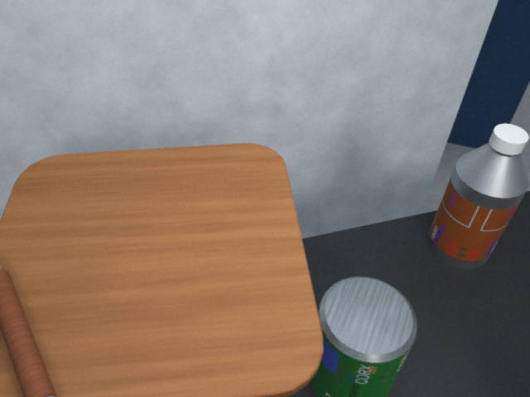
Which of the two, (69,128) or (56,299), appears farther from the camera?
(69,128)

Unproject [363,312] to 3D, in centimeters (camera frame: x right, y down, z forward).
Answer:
(7.5, 8.6, 35.8)

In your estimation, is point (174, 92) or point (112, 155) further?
point (174, 92)

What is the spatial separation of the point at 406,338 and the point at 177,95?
540 millimetres

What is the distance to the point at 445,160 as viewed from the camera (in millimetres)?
1862

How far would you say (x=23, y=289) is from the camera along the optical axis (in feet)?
0.90

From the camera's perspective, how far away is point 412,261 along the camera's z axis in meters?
0.53

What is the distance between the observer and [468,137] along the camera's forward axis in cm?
188.9

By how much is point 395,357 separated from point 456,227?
0.670ft

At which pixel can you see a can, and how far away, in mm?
(363, 338), 342 mm

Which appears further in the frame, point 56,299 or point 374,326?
point 374,326

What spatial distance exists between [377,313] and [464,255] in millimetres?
200

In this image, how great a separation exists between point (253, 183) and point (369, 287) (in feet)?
0.42

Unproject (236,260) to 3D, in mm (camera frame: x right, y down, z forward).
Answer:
(-18, 38, 292)

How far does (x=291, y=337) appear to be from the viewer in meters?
0.26

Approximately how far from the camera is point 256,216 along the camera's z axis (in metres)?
0.32

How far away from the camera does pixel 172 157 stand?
35.9cm

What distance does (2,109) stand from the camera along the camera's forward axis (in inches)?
26.95
